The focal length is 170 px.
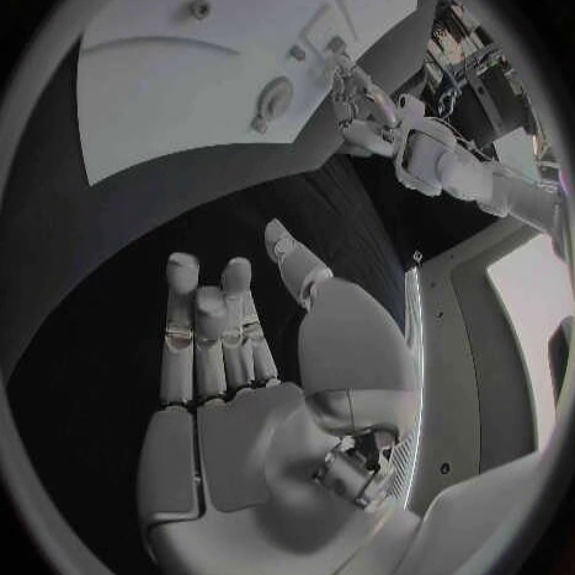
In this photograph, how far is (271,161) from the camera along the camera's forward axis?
379mm

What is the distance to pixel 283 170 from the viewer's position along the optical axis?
48.0cm

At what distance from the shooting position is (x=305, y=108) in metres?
0.261

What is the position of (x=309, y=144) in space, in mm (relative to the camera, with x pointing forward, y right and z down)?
(439, 72, -353)

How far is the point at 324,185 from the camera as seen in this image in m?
1.645

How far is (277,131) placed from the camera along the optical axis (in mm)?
273

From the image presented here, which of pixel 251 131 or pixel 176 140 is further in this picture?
pixel 251 131

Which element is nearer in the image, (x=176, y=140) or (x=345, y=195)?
(x=176, y=140)

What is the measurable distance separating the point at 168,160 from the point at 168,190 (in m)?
0.049

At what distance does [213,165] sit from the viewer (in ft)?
0.771

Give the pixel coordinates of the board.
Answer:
[150, 94]

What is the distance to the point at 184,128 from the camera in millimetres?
132

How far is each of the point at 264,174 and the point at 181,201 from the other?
244 mm

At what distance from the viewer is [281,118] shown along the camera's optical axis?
0.244 metres

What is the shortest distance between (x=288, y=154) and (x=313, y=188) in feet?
3.898

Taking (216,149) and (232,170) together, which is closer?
(216,149)

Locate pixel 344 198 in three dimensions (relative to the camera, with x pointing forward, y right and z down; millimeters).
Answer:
(1921, 722, -895)
